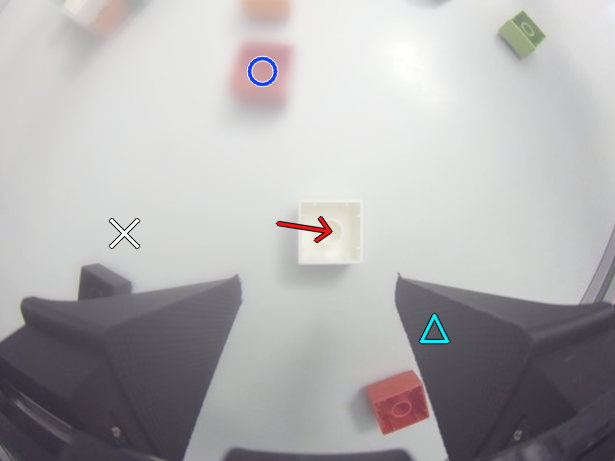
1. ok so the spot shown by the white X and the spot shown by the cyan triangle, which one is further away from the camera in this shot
the spot shown by the white X
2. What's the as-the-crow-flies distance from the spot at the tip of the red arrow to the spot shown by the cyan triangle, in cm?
9.2 cm
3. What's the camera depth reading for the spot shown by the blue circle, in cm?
14.7 cm
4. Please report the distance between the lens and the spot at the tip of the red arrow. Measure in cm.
16.0 cm
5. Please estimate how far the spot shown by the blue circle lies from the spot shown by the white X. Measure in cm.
13.4 cm
